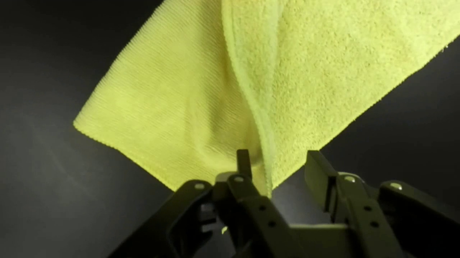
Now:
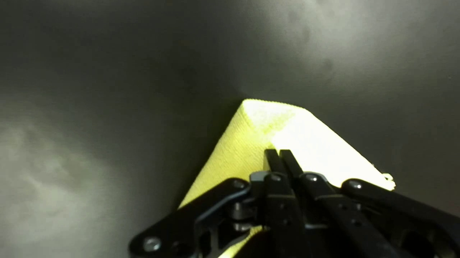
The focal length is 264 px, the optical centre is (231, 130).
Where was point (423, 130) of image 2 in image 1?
out of view
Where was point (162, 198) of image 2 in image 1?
out of view
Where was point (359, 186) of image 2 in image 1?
on the gripper
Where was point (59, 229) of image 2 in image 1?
out of view
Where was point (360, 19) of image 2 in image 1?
out of view
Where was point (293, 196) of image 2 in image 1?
on the gripper
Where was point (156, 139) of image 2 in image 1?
out of view
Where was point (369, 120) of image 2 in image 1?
out of view
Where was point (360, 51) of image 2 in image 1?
out of view
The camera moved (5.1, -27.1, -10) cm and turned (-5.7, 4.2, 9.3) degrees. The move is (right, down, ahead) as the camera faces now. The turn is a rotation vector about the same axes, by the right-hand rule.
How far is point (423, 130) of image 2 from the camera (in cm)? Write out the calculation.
Match in image 1: out of view, so can't triangulate
Estimated depth ≈ 27.4 cm
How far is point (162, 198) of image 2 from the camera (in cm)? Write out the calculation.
Match in image 1: out of view, so can't triangulate
Estimated depth ≈ 22.8 cm
